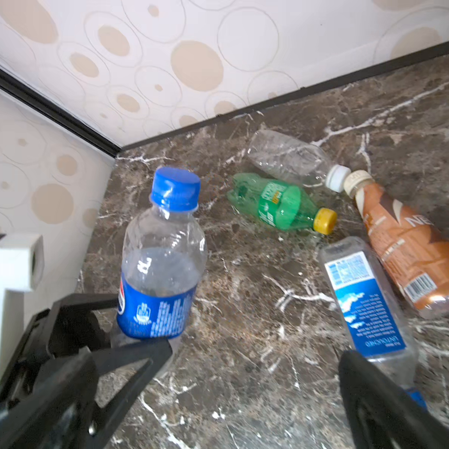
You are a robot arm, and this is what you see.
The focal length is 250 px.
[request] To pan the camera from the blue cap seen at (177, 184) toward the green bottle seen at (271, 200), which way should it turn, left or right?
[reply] Right.
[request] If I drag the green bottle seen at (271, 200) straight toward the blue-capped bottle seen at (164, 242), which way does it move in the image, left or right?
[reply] Left.
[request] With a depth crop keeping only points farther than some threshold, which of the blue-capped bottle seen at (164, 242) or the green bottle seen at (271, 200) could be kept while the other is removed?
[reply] The green bottle.
